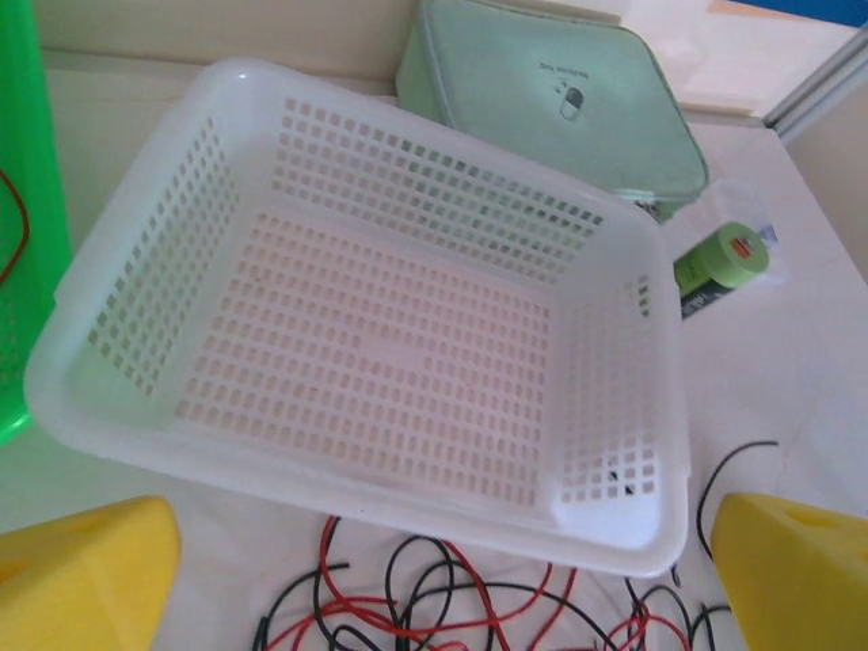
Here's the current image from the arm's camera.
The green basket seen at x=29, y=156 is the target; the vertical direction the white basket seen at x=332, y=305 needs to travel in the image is up.
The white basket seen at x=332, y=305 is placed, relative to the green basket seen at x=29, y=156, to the right in this shot.
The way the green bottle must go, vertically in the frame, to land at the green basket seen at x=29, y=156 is up.
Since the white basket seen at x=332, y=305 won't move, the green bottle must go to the left in the image to meet it.
